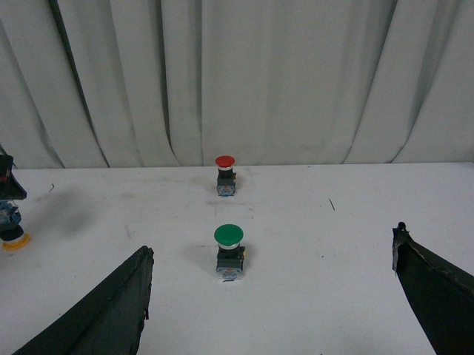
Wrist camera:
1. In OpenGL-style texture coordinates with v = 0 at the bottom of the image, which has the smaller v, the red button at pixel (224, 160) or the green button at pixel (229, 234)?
The green button.
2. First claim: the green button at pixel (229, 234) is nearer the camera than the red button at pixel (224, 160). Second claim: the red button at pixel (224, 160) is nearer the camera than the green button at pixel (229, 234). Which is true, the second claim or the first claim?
The first claim.
